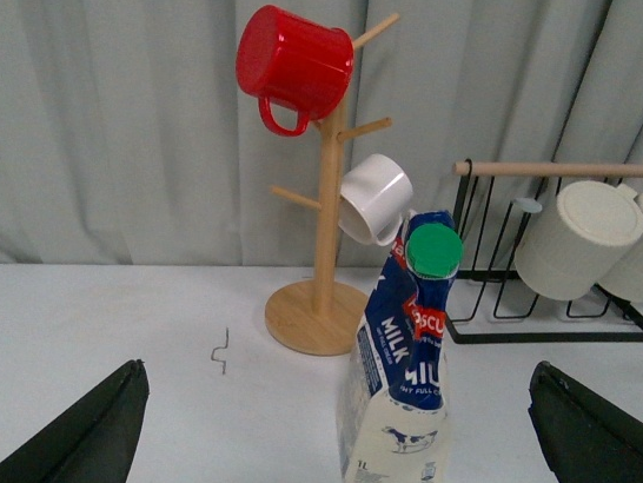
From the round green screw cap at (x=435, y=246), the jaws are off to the left as seen in the photo.
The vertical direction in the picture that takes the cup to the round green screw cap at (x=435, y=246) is down.
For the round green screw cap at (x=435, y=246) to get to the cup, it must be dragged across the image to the left.
